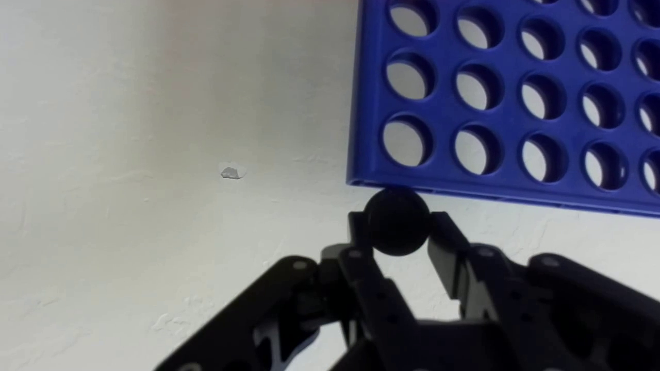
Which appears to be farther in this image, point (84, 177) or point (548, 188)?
point (84, 177)

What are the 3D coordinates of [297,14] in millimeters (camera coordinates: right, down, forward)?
(-27, -135, 295)

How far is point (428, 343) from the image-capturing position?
79 mm

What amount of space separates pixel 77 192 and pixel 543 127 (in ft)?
0.900

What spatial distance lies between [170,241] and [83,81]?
0.123 meters

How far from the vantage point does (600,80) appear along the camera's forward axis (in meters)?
0.187

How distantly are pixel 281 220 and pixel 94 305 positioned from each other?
12.9 cm

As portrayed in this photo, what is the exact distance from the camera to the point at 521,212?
32.9 cm

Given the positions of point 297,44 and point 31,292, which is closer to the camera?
point 31,292

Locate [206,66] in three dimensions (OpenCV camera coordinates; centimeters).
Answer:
(-9.1, -8.8, 27.4)

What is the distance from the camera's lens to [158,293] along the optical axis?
0.816 feet

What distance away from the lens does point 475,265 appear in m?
0.118

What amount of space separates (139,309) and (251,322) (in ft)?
0.627

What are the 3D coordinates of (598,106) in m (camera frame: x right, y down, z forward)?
(0.137, -0.042, 0.194)

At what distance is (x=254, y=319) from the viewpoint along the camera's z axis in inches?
3.68

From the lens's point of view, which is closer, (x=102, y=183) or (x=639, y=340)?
(x=639, y=340)

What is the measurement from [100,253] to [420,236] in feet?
0.671

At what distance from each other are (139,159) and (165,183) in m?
0.023

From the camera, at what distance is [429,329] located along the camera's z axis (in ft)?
0.284

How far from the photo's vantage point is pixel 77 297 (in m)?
0.238

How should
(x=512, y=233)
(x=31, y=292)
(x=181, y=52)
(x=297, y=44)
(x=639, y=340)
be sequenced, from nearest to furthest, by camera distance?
(x=639, y=340)
(x=31, y=292)
(x=181, y=52)
(x=297, y=44)
(x=512, y=233)

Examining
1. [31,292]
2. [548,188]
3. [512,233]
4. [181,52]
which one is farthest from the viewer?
[512,233]

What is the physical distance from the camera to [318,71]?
0.293 m
